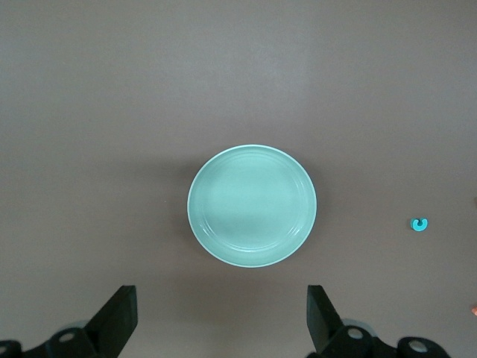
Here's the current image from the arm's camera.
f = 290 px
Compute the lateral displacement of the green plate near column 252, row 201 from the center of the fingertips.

It comes to 28 millimeters right.

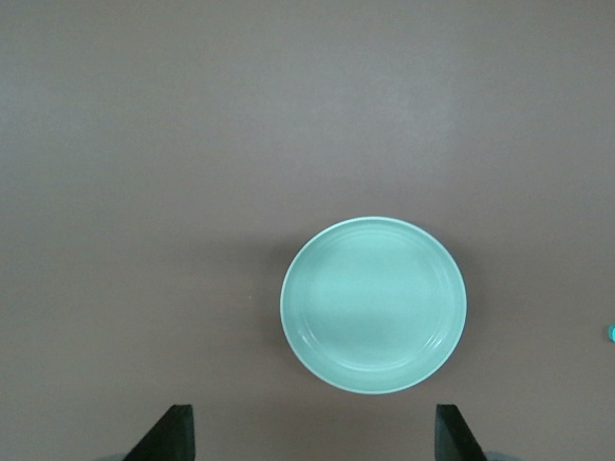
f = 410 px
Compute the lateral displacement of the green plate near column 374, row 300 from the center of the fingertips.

It comes to 47 millimeters right.

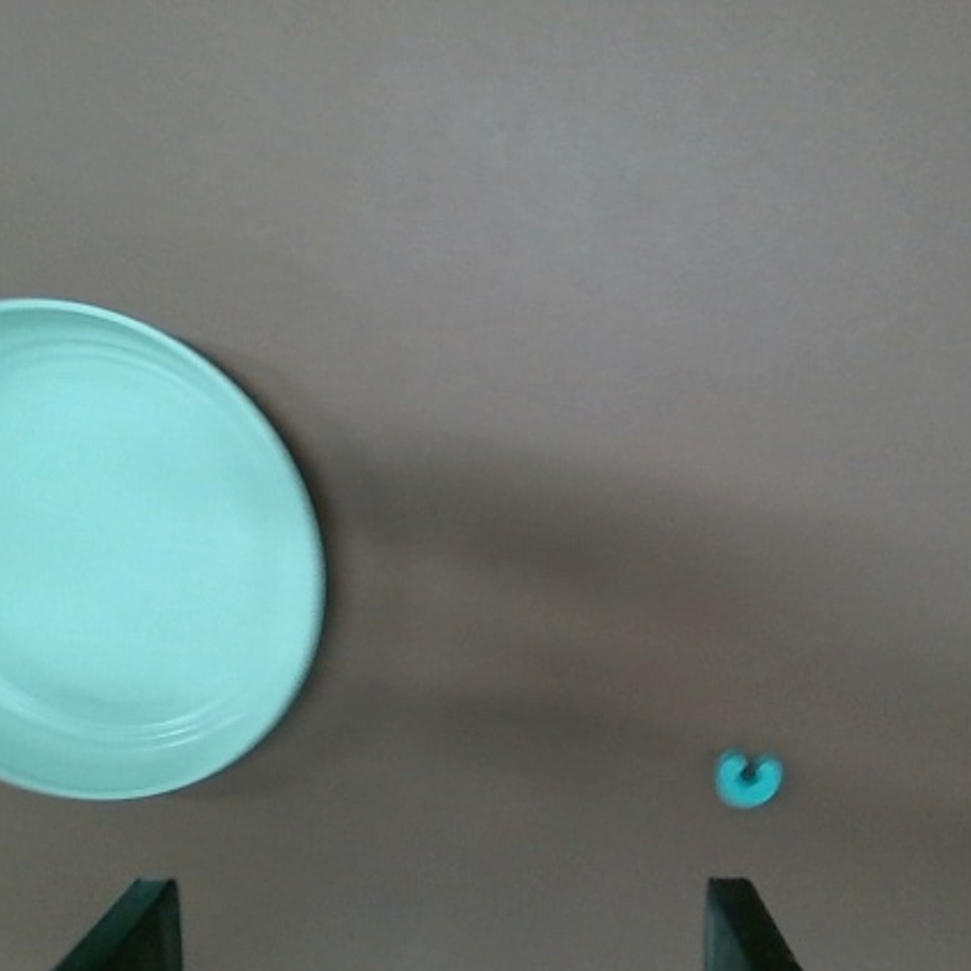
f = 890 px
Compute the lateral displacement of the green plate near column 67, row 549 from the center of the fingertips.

It comes to 167 millimeters left.

